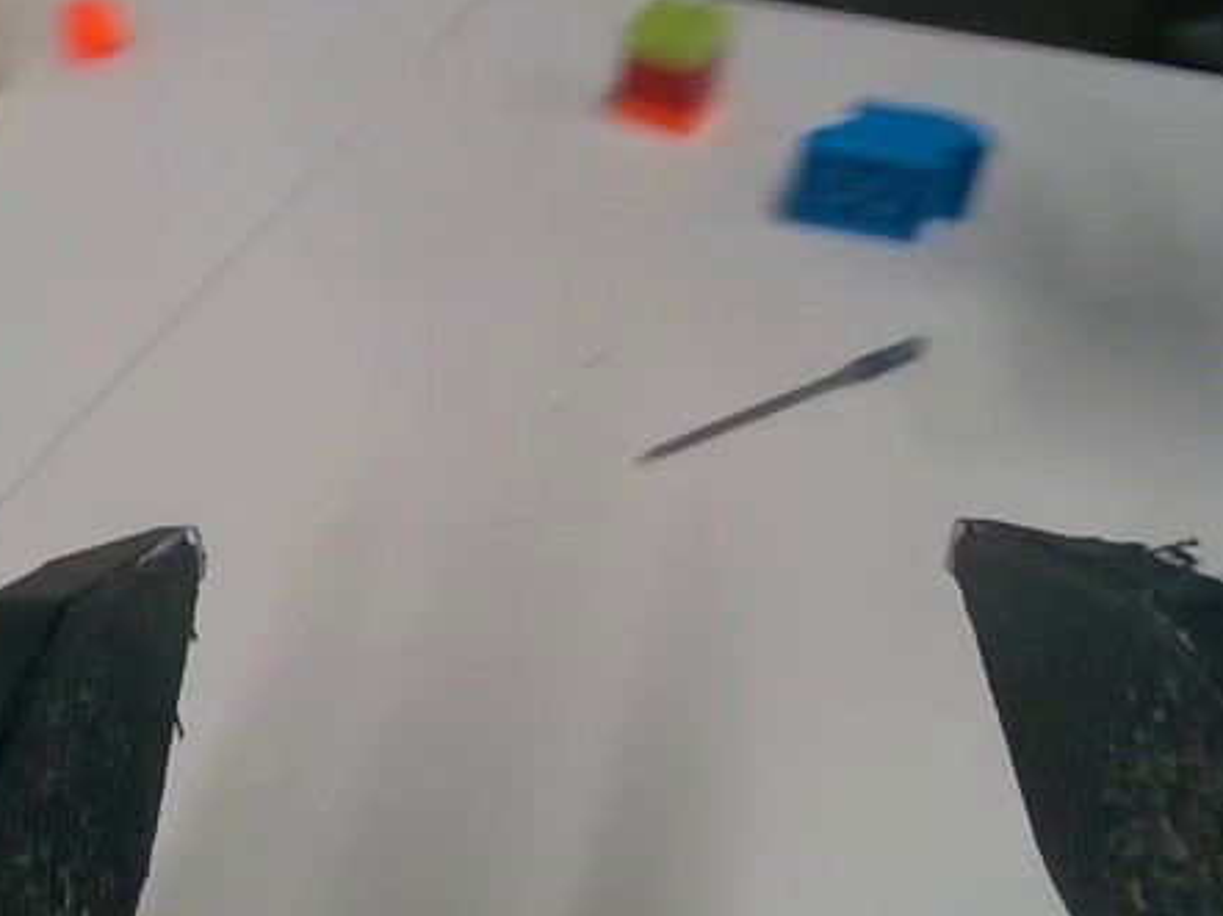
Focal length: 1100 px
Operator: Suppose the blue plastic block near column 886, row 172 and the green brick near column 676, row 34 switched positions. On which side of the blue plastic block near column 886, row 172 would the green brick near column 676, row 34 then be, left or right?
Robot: right
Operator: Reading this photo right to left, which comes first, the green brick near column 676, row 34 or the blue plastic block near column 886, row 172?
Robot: the blue plastic block
